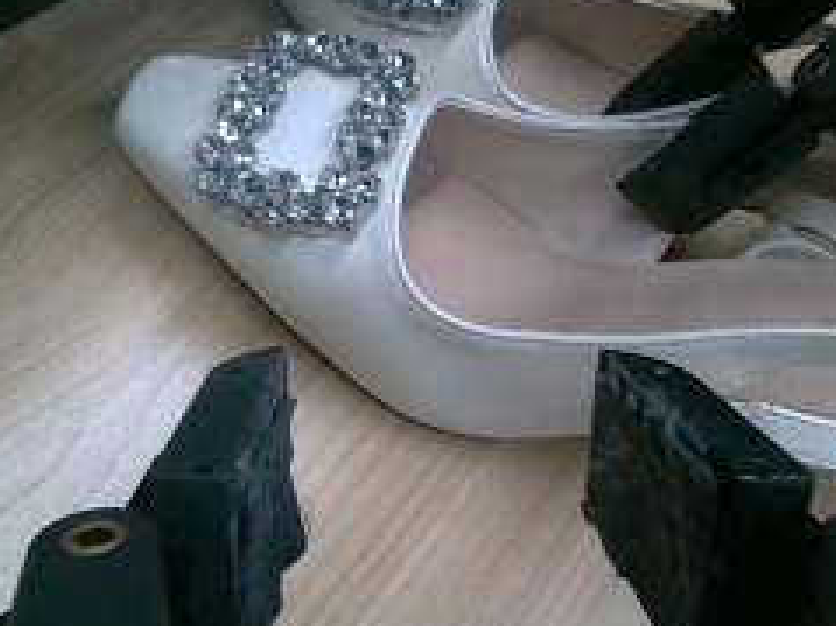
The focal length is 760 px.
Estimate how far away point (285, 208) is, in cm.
16.3
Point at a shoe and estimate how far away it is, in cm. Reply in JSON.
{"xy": [463, 267], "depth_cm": 20.8}
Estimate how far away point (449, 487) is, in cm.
19.4
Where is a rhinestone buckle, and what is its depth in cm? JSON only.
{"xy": [292, 204], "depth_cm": 16.3}
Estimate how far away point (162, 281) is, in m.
0.19
